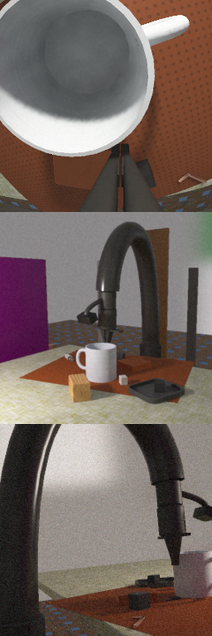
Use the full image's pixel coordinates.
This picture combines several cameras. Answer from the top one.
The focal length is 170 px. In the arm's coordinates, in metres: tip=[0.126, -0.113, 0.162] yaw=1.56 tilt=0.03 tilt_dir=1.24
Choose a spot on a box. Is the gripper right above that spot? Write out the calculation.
Box: at (79, 169)
Where the gripper would land: (117, 107)
Error right in the image ≈ -0.049 m
Error up in the image ≈ -0.078 m
Image right, in the arm's axes = (cos(yaw), sin(yaw)) = (cos(1.56), sin(1.56)) = (0.011, 1.000)
Image up, in the arm's axes = (-sin(yaw), cos(yaw)) = (-1.000, 0.011)
Move = error right * image right + error up * image up = -0.049 * (0.011, 1.000) + (-0.078) * (-1.000, 0.011) = (0.077, -0.050) m
New position = tip + move = (0.126, -0.113) + (0.077, -0.050) = (0.203, -0.163) m
Length of the move = sqrt(0.077^2 + (-0.050)^2) = 0.092 m
Lined up (within 0.02 m)? 0.092 >= 0.02, so no
